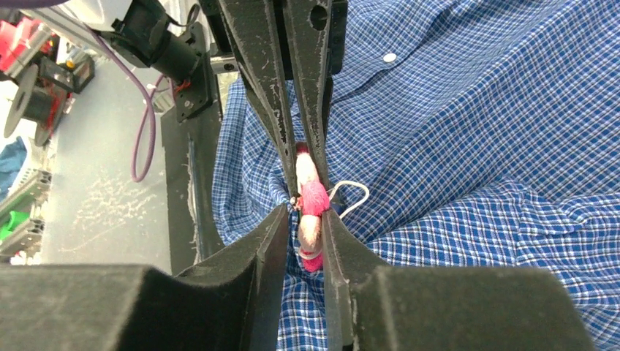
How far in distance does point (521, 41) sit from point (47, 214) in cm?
85.4

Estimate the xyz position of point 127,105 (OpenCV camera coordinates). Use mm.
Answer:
(-369, -134, 617)

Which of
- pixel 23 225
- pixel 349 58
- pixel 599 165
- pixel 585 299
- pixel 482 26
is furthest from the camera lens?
pixel 23 225

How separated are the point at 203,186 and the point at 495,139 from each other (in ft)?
1.14

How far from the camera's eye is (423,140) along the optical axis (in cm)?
26.0

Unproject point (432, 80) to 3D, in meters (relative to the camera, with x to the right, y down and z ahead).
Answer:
(0.114, -0.092, 0.309)

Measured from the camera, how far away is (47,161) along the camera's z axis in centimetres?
74.9

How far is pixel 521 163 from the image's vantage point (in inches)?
9.69

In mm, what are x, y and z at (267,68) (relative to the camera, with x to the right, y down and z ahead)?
(-21, -45, 134)

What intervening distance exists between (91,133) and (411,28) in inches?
26.41

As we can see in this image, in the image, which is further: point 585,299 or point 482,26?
point 482,26

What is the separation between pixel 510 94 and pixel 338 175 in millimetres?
153

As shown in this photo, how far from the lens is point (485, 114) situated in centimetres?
25.4

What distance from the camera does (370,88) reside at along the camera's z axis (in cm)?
32.7

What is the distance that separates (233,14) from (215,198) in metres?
0.26

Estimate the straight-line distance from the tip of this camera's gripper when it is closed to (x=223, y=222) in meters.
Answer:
0.22

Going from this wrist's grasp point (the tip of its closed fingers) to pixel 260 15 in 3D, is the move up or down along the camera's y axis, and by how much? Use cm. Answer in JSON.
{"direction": "up", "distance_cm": 8.2}

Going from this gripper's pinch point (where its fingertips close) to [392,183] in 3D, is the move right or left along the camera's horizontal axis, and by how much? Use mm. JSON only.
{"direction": "right", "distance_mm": 69}

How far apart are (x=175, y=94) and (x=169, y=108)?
0.03 metres

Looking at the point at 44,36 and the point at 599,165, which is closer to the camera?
the point at 599,165

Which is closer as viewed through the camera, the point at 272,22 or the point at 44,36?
the point at 272,22

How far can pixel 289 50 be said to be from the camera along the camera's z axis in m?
0.14

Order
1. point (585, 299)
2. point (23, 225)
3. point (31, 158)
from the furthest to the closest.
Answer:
point (31, 158) > point (23, 225) > point (585, 299)

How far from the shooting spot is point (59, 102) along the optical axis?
2.581 ft

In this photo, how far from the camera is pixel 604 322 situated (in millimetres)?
180

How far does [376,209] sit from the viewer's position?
0.838 feet

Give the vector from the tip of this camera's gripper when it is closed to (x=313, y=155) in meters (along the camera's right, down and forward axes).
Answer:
(0.005, -0.027, -0.003)
